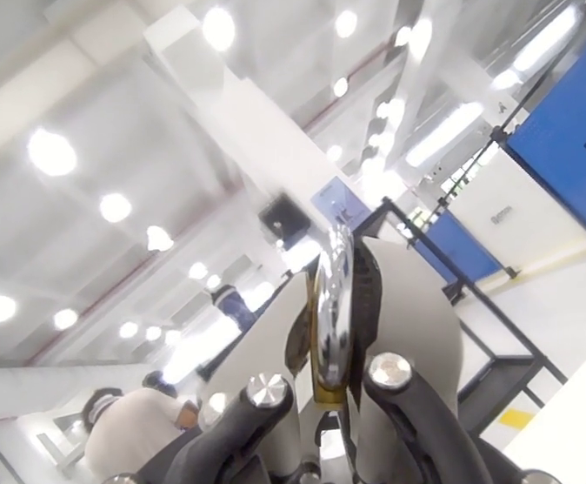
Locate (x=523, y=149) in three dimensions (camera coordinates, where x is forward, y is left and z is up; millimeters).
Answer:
(2936, -1672, 685)

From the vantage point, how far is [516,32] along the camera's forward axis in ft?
19.051

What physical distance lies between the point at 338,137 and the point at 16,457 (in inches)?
233.17

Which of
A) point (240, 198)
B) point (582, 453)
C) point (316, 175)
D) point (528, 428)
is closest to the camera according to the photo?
point (582, 453)

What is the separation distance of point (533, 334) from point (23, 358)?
5.962 metres

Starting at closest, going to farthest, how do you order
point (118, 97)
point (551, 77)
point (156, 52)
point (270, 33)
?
point (551, 77) → point (156, 52) → point (118, 97) → point (270, 33)

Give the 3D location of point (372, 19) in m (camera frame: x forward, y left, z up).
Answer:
(5.177, -0.954, 2.673)

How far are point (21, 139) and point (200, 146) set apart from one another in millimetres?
2083

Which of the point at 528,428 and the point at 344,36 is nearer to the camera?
the point at 528,428

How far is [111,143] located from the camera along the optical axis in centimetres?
423.4

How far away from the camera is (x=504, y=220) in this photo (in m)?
3.513

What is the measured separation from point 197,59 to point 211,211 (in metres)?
3.047

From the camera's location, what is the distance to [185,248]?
6230 millimetres

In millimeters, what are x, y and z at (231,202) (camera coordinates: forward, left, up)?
(6271, 879, 562)

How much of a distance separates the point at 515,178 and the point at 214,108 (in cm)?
245.8

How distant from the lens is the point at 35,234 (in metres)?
4.411

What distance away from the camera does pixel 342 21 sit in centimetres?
489.2

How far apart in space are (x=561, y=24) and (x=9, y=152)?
621.9 cm

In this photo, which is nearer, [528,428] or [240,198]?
[528,428]

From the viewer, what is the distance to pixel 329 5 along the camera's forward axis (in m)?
4.655

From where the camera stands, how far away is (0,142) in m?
3.066

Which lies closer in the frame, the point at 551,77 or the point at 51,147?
the point at 551,77

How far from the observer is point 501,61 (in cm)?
563.0
